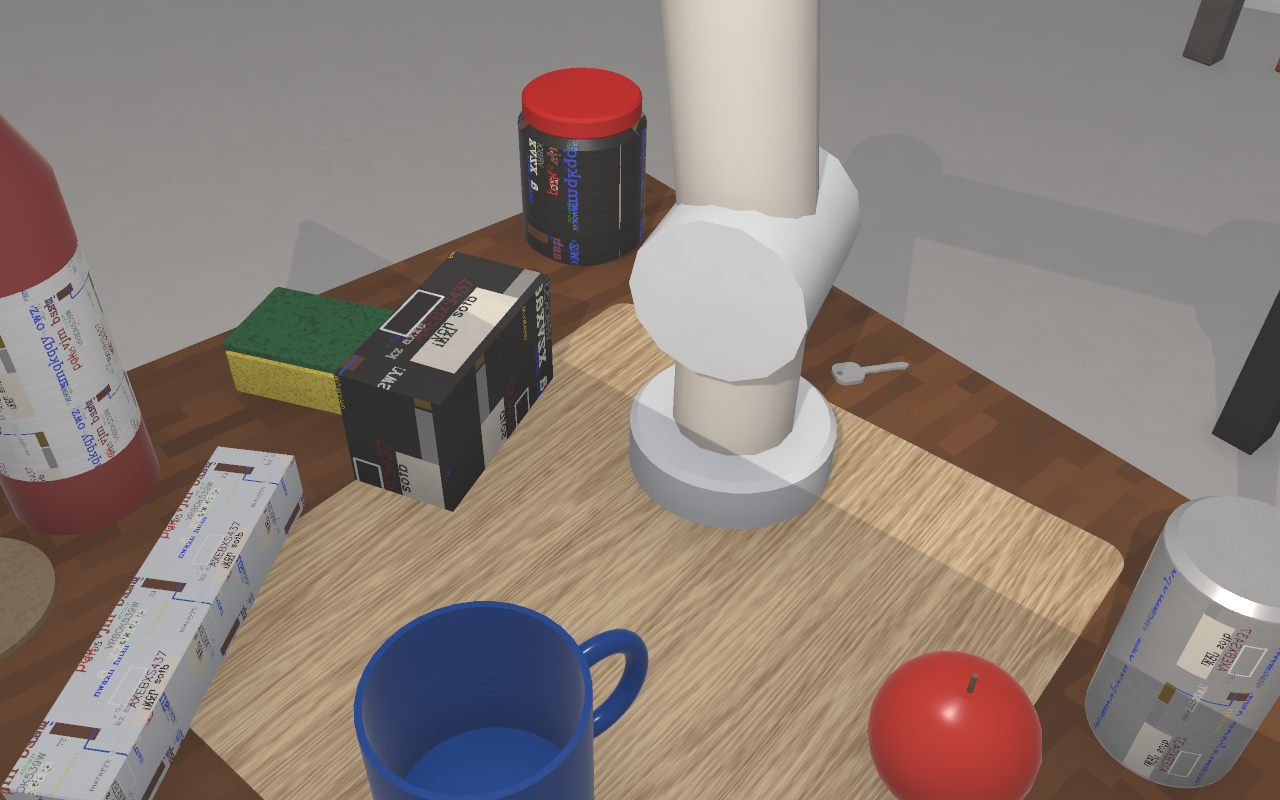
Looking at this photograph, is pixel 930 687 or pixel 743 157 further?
pixel 743 157

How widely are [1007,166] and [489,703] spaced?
213.5 cm

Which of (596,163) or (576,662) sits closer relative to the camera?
(576,662)

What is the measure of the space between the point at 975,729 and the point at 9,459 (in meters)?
0.47

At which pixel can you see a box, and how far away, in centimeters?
(447, 379), 57.1 centimeters

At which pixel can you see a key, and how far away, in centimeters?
(858, 373), 70.3 centimeters

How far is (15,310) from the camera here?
0.51m

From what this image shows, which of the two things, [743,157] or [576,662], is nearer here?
[576,662]

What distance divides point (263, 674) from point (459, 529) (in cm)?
12.3

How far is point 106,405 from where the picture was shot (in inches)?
22.27

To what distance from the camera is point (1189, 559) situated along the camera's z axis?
17.01 inches

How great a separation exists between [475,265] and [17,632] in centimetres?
30.0

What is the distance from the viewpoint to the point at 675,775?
1.611ft

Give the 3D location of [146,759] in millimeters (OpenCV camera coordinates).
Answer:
(-207, 151, 470)

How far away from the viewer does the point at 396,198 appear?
7.245 ft

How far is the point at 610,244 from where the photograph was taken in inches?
30.72

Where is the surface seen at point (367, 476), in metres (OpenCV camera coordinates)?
(-0.150, 0.042, 0.618)

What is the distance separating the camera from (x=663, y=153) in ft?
7.77

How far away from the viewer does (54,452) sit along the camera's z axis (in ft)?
1.83
